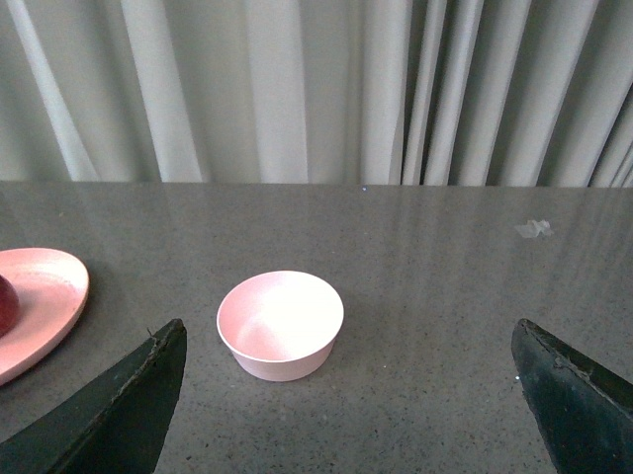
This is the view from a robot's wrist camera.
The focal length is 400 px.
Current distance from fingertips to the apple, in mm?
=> Approx. 437 mm.
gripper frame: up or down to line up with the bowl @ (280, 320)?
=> Down.
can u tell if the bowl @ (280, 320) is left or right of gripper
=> Left.
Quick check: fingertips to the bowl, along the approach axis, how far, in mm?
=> Approx. 248 mm.
